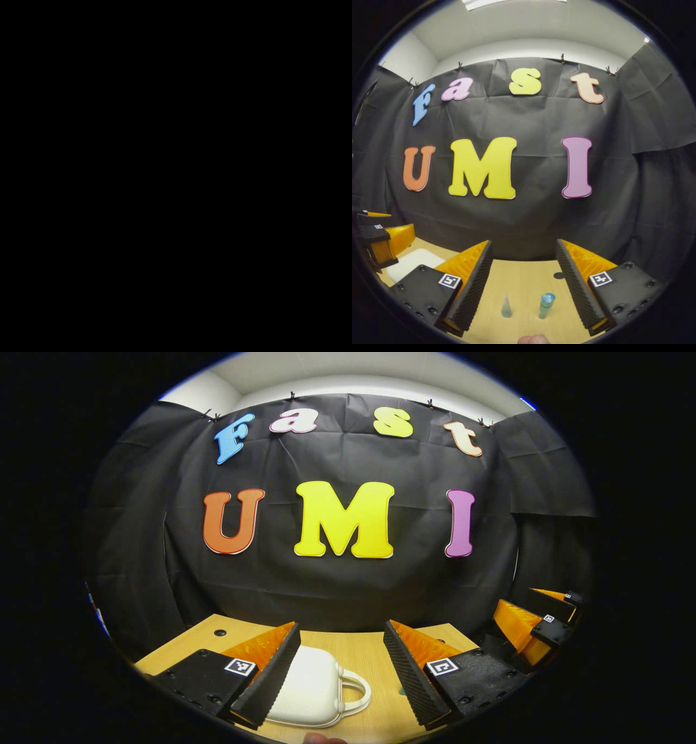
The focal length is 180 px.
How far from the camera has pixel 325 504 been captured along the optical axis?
1.475ft

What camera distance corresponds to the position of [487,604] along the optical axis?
0.506 m

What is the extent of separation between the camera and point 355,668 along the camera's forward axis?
1.043 ft

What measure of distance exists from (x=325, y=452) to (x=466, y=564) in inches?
24.49

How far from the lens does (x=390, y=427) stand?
45.0 centimetres

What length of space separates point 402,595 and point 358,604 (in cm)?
13.6

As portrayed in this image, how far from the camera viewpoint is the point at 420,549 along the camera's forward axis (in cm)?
47.5

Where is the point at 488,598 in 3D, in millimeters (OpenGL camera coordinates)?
(578, -233, -507)

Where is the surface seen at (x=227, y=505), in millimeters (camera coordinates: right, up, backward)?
(-386, 155, -440)

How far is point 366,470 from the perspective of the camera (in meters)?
0.453

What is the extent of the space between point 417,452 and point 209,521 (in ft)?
2.442

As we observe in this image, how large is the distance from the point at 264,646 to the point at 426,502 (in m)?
0.534

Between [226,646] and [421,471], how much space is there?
2.699ft

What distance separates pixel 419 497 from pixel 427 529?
0.111 meters

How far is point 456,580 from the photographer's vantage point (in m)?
0.498

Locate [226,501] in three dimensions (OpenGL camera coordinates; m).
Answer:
(-0.394, 0.175, -0.439)

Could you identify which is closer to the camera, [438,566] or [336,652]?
[336,652]

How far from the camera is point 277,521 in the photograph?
450 millimetres

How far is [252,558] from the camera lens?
0.451 meters
